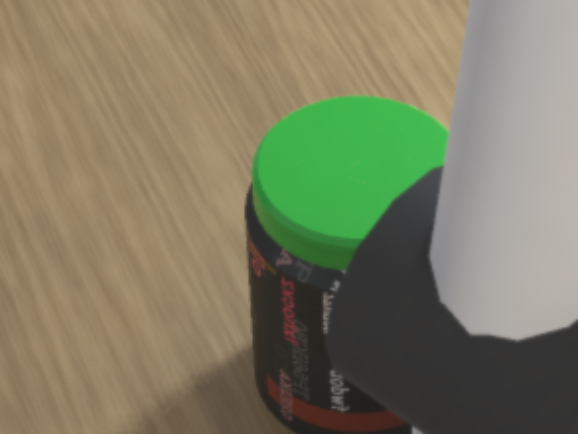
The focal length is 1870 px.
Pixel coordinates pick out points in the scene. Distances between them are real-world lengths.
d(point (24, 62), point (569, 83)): 16.6 in
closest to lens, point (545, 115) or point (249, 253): Point (545, 115)
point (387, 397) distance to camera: 20.5 in
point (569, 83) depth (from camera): 16.9 in
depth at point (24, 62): 32.0 in
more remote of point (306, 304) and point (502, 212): Point (306, 304)
